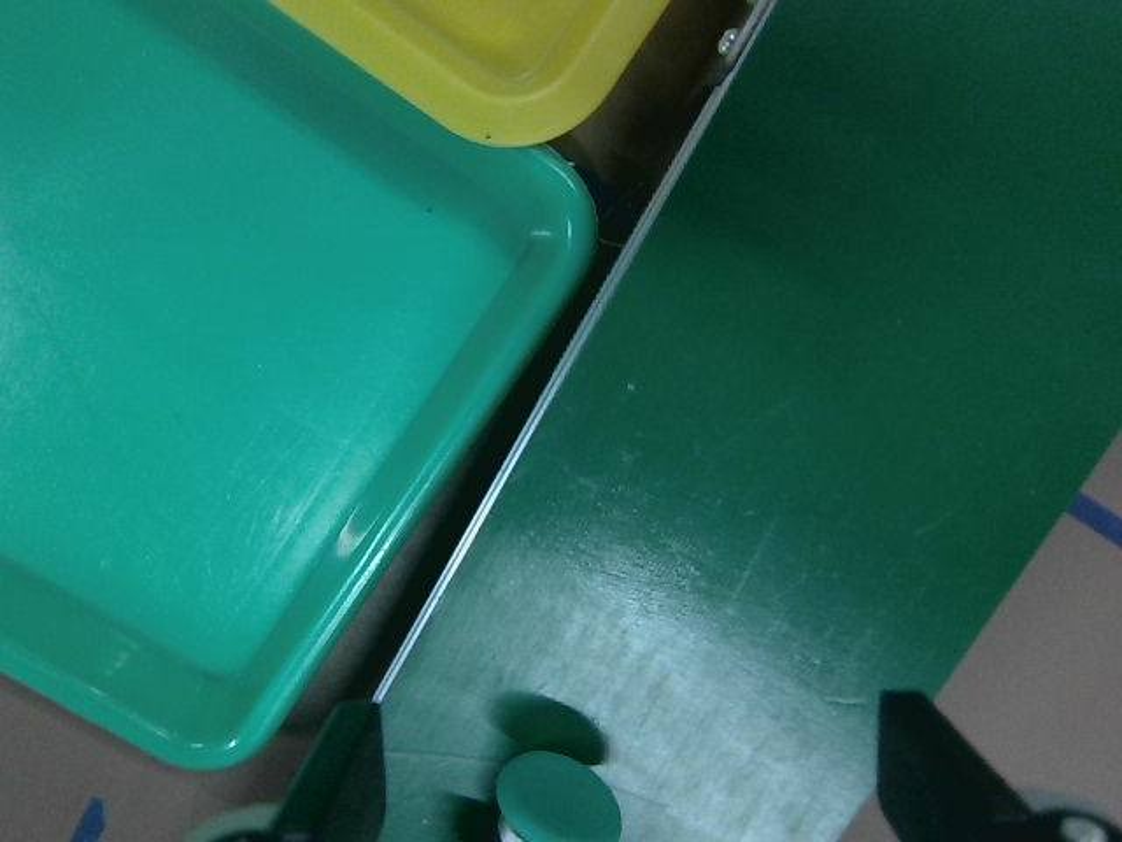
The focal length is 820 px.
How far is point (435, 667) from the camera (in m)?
0.242
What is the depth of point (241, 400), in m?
0.288
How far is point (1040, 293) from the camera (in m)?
0.224
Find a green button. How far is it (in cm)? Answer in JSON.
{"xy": [554, 799], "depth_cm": 24.2}
